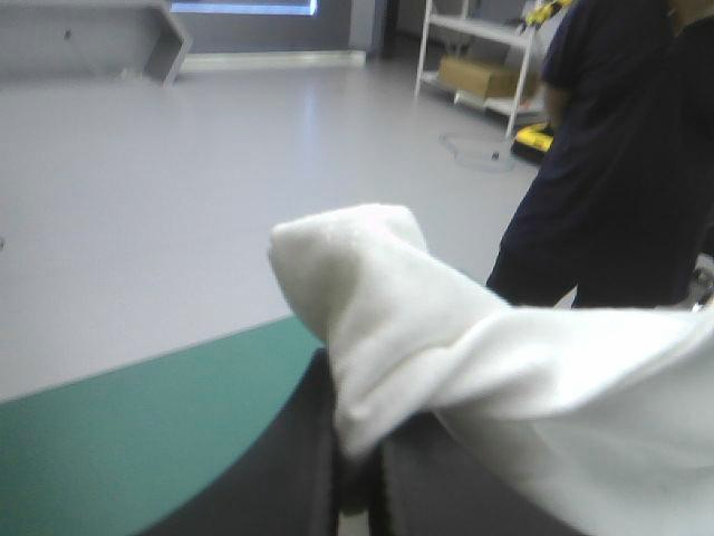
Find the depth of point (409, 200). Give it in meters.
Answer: 2.636 meters
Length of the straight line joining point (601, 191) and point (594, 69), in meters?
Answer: 0.208 meters
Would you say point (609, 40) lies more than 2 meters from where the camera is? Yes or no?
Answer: No
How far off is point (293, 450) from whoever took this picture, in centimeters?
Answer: 7.7 centimeters
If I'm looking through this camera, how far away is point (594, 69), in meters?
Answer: 0.917 meters
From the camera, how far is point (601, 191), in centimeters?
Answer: 97.5 centimeters
